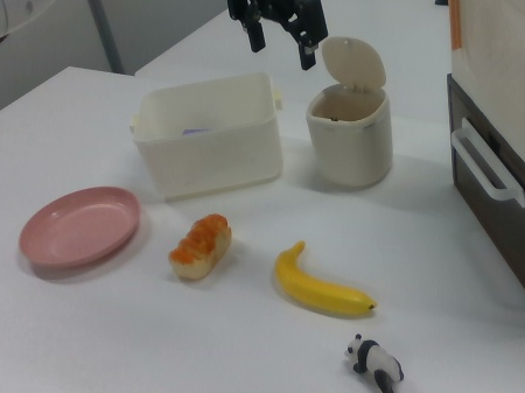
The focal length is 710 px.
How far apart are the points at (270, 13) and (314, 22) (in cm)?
6.8
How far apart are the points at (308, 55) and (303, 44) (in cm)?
1.9
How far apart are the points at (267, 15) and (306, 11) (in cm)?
7.4
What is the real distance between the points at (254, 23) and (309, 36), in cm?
11.3
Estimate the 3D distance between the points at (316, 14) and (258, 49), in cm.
13.7
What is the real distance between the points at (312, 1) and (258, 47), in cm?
14.4
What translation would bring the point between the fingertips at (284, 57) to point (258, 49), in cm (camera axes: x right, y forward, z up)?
-3.7, 2.0, 1.4
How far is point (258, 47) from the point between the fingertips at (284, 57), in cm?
4.4
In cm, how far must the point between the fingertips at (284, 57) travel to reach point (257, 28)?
5.4
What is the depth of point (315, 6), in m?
0.85
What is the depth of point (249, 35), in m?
0.95
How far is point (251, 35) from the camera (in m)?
0.94
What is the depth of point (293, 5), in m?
0.86
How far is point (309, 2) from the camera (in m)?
0.84
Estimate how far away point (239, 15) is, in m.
0.94
